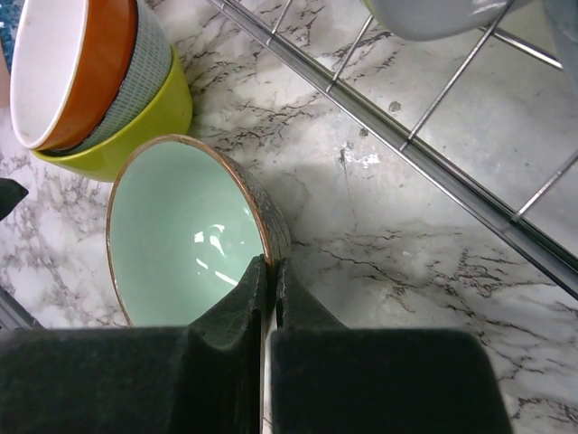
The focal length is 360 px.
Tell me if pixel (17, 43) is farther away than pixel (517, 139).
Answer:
Yes.
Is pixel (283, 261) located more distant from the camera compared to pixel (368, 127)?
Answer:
No.
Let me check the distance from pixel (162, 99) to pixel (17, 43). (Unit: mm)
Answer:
Around 116 millimeters.
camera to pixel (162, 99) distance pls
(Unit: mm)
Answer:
Around 210 millimeters.
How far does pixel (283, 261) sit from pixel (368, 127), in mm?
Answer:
Around 84 millimeters.
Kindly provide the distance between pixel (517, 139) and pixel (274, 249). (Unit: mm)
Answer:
Around 104 millimeters.
